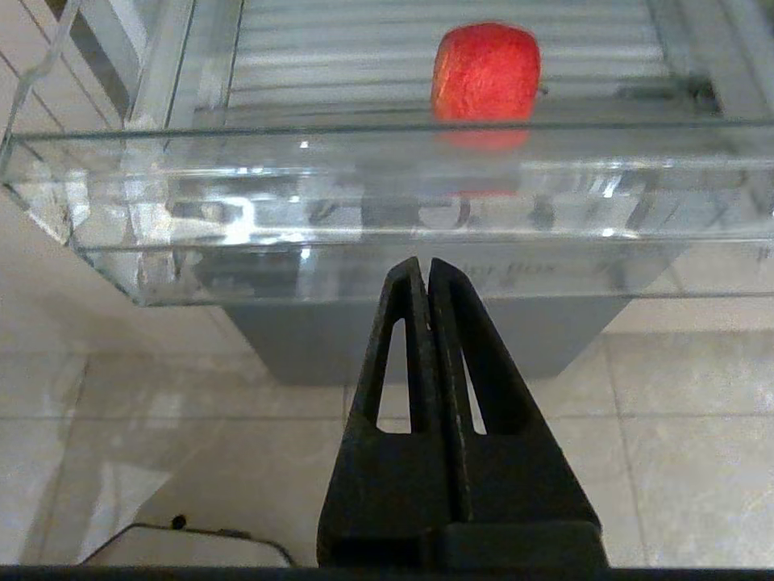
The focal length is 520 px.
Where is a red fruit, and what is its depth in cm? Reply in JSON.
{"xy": [488, 53], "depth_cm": 32.3}
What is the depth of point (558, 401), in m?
1.132
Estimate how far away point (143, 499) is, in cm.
110.3
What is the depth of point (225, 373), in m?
1.173
